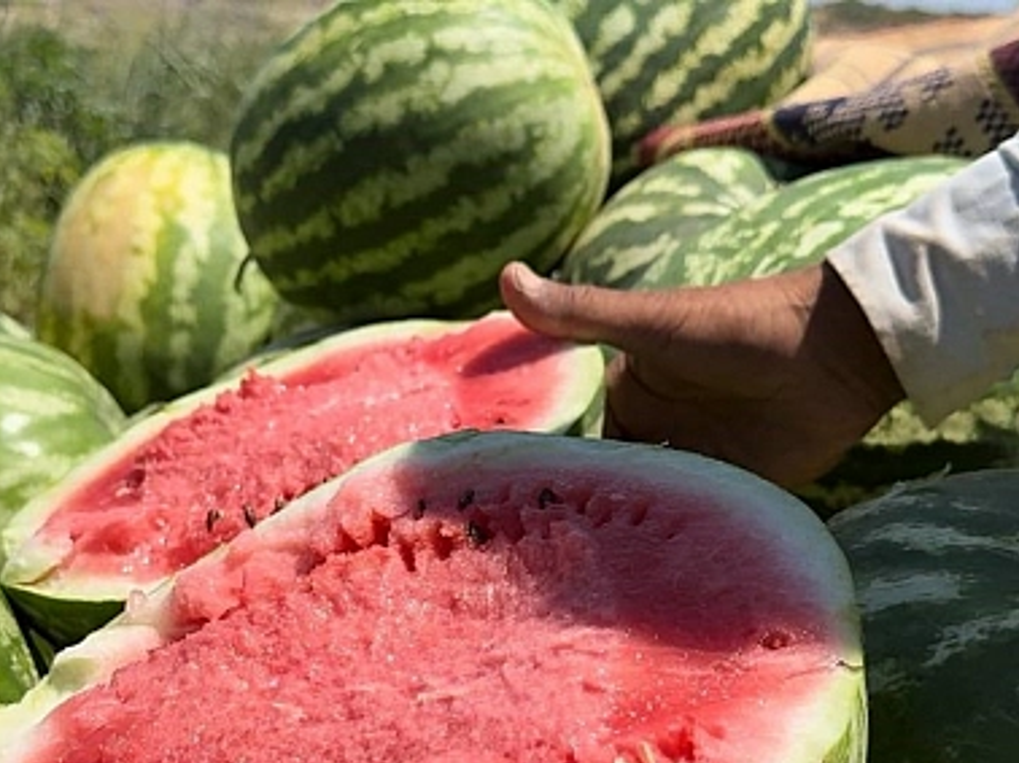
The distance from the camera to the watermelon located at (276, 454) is 97 centimeters.
